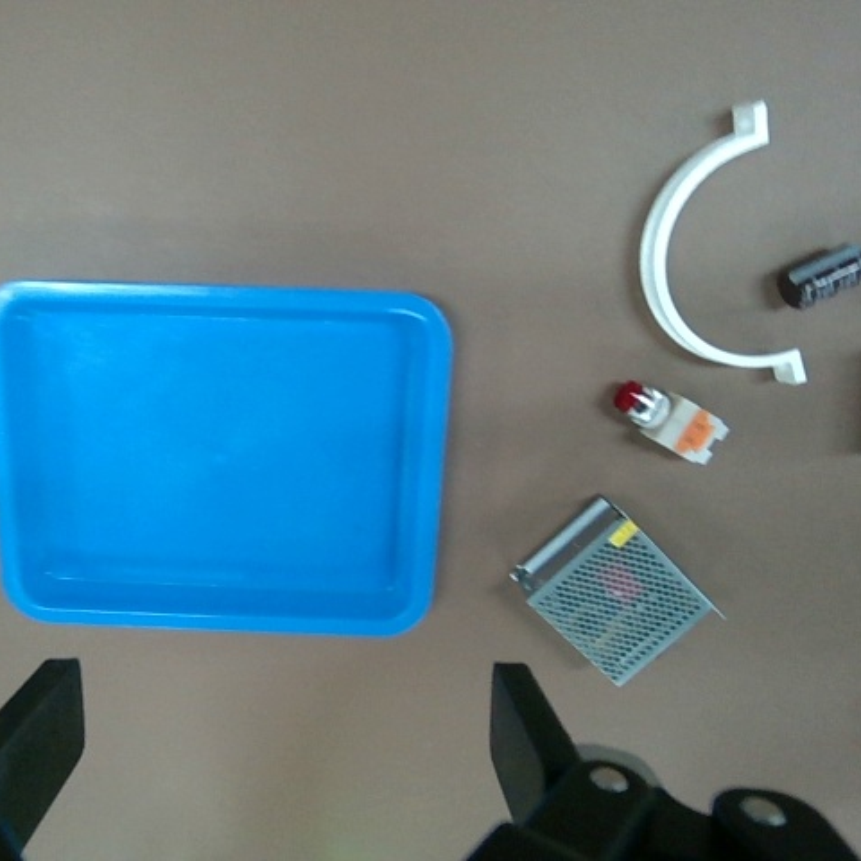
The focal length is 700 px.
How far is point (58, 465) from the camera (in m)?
0.540
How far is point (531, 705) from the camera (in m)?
0.129
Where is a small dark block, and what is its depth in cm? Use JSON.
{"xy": [824, 275], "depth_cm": 48.1}
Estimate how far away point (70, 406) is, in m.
0.528
